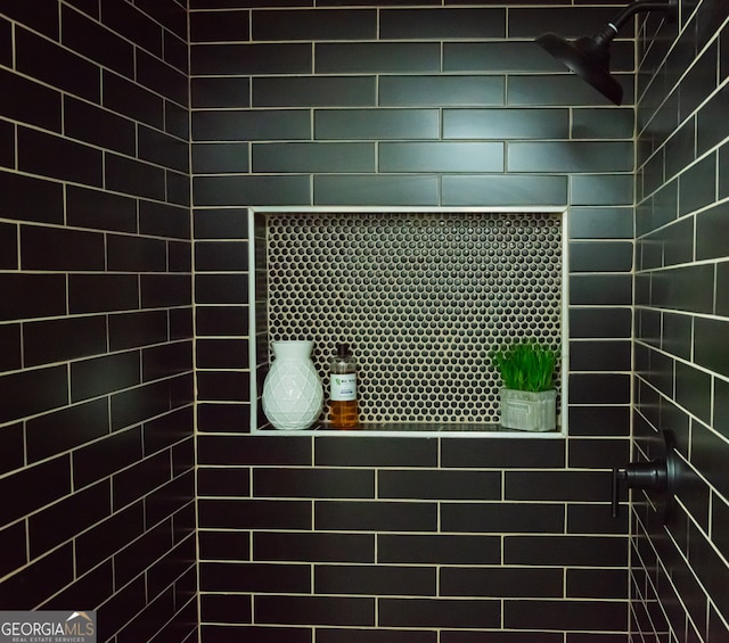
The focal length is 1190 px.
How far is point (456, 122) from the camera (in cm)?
266.8
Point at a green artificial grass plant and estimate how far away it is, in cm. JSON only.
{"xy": [526, 365], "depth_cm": 268.5}
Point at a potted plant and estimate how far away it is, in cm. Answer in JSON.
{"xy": [527, 386], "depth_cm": 269.8}
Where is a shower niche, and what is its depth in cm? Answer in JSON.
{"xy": [408, 304], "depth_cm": 280.3}
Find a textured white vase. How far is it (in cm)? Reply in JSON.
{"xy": [292, 387], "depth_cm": 270.8}
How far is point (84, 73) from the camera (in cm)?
224.8
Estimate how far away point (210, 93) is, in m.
2.70
